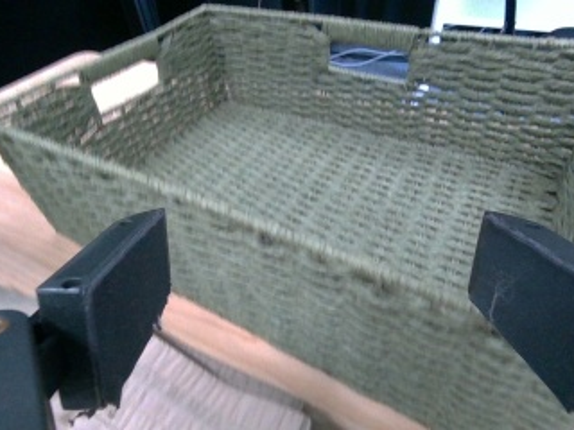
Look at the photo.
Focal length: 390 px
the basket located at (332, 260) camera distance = 0.155 m
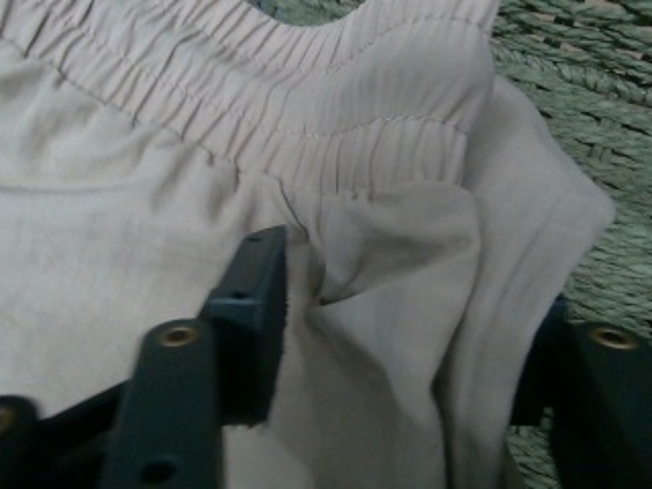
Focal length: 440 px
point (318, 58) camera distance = 0.097 m
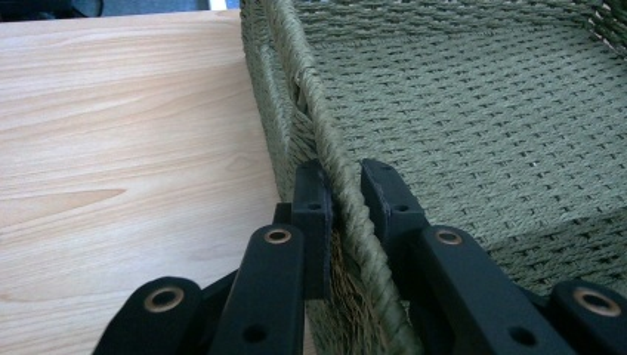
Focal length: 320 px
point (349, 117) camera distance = 0.234 m
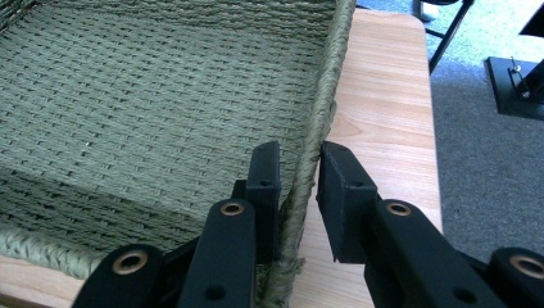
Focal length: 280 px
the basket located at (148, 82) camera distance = 0.277 m
